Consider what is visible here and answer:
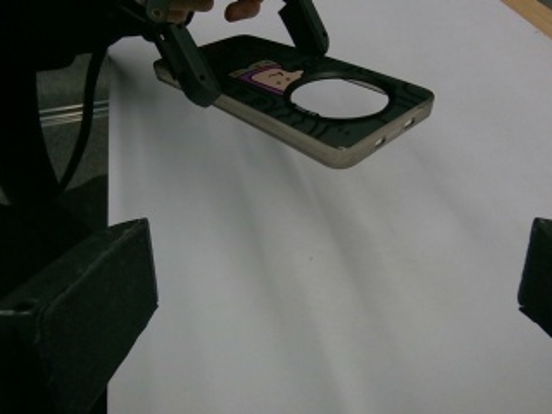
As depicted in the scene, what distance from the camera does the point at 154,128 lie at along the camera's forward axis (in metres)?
0.330

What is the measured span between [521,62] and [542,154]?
0.149 meters

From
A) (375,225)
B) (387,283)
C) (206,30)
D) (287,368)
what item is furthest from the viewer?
(206,30)

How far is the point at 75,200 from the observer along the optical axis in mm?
404

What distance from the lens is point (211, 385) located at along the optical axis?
0.666 ft

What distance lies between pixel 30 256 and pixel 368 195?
25.7cm

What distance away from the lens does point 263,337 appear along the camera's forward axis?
218mm

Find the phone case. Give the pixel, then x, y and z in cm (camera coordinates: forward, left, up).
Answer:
(318, 99), at (35.3, -4.1, 10.2)

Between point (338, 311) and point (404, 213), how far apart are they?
0.092 meters

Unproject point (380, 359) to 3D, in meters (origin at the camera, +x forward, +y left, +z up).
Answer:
(0.208, -0.059, -0.086)

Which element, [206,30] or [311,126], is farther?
[206,30]

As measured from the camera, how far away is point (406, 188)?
284mm

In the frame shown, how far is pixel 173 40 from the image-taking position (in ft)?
0.623

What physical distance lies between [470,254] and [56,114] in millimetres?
1412

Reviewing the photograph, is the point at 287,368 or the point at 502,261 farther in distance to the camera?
the point at 502,261

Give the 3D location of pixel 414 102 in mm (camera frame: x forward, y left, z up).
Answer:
(180, -69, 52)

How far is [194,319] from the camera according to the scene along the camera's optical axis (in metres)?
0.226

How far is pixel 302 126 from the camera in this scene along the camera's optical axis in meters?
0.168
